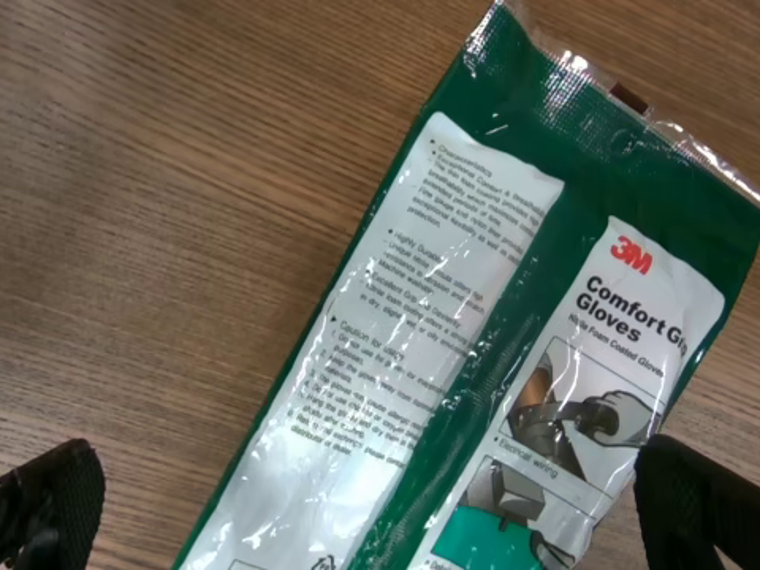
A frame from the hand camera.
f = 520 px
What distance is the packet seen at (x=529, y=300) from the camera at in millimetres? 175 mm
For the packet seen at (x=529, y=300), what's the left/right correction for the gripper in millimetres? right 55 mm
